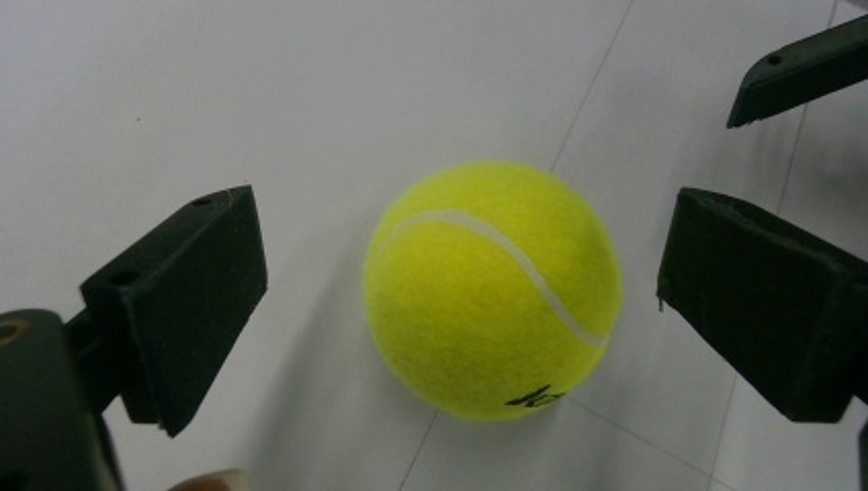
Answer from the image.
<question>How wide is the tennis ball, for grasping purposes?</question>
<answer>5.8 cm</answer>
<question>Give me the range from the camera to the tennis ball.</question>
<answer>8.9 cm</answer>
